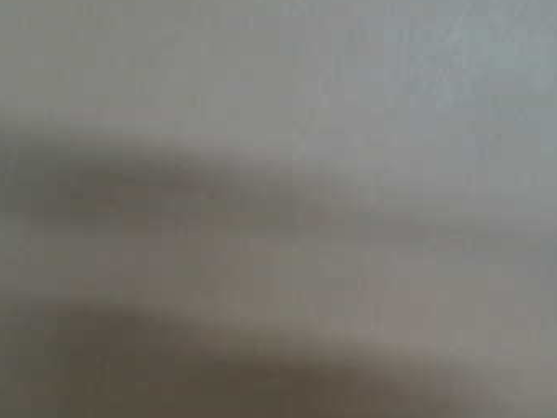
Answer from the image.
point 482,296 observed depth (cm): 31.8
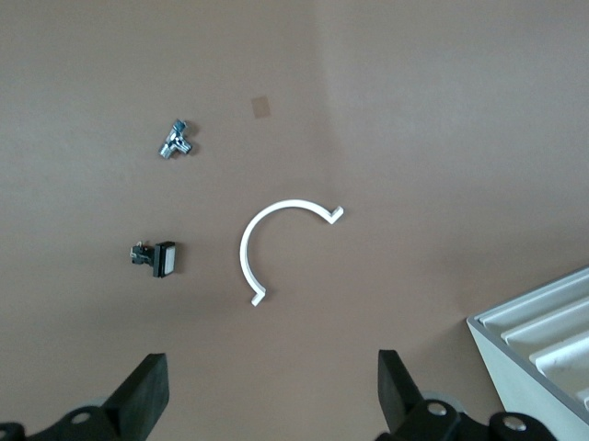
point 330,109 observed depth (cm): 52.3
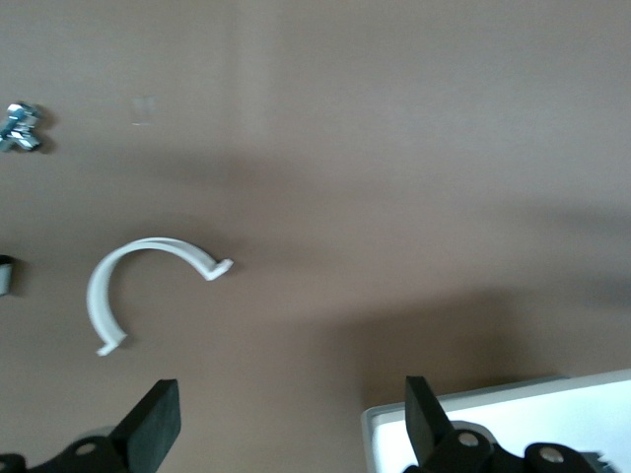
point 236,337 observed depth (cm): 48.5
